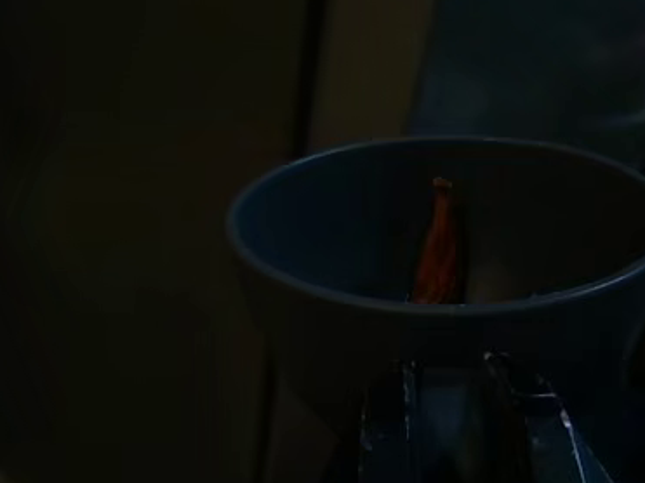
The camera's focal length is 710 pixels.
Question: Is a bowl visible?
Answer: yes

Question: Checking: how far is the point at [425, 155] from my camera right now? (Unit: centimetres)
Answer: ~18.0 cm

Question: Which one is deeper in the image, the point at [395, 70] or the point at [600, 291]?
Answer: the point at [395, 70]

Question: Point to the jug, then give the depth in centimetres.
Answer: not in frame

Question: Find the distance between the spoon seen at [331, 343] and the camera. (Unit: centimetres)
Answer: spoon not found

